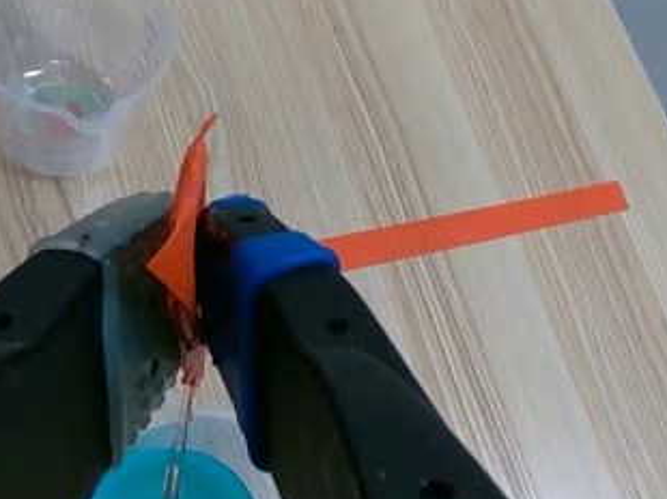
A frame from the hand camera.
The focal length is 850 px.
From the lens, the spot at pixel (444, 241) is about 19.5 in away.
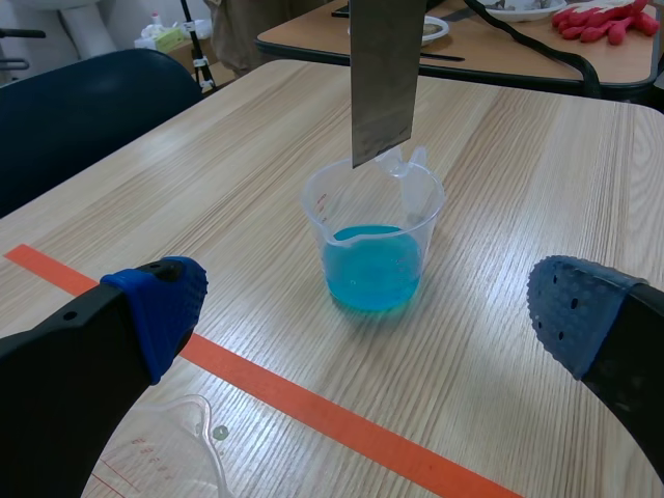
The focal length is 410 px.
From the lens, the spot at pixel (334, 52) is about 28.2 in away.
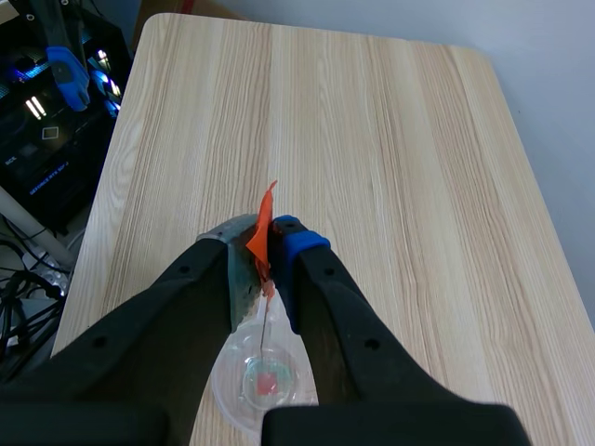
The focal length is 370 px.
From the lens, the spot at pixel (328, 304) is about 3.0 in away.
